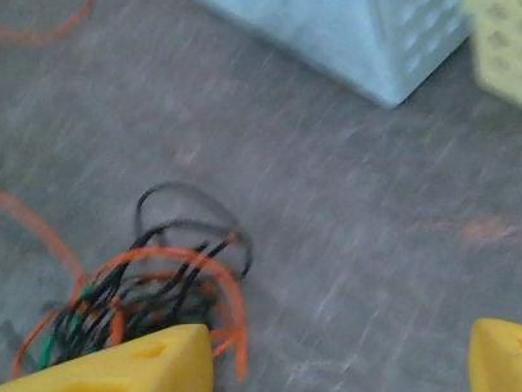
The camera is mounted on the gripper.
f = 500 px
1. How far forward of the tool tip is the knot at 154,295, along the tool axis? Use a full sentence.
Along the tool axis, the knot at 154,295 sits beyond the tool tip by 9.8 cm.
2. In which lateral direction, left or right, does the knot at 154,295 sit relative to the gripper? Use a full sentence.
From the hand's current position, the knot at 154,295 is to the left.
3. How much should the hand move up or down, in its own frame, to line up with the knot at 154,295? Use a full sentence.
The TCP, moving up or down in gripper coordinates to center on the knot at 154,295, needs to go 7.5 cm down.
